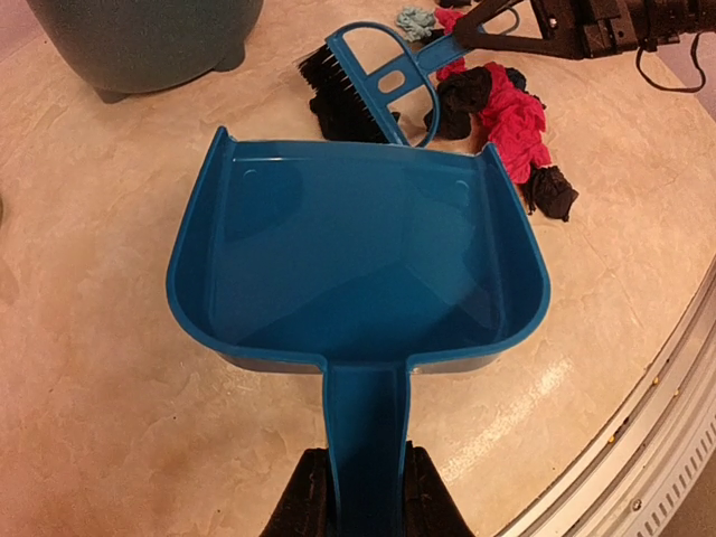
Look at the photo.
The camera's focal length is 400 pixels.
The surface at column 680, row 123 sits 15 in from the camera.
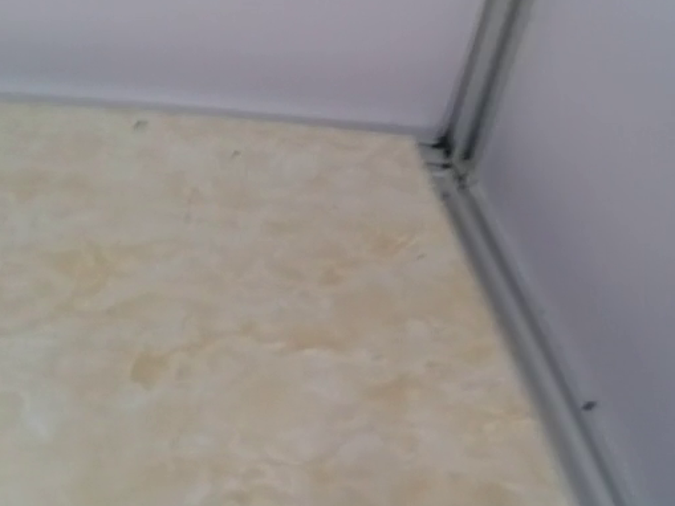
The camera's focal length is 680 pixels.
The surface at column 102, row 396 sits 11 in from the camera.
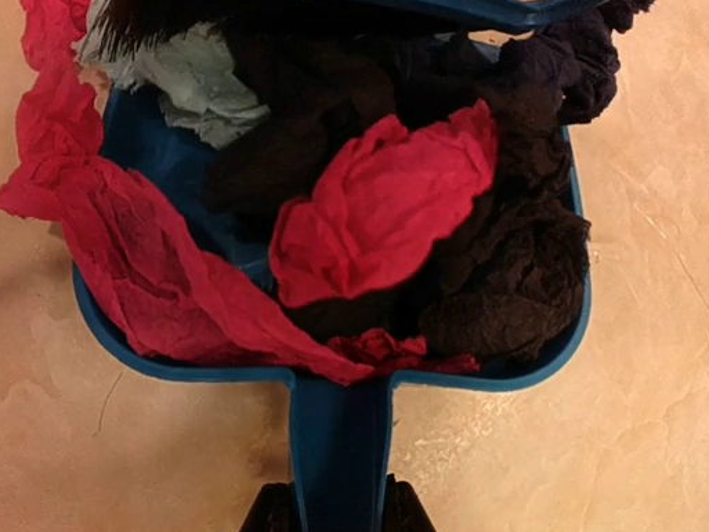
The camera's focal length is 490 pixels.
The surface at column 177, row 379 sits 4 in from the camera.
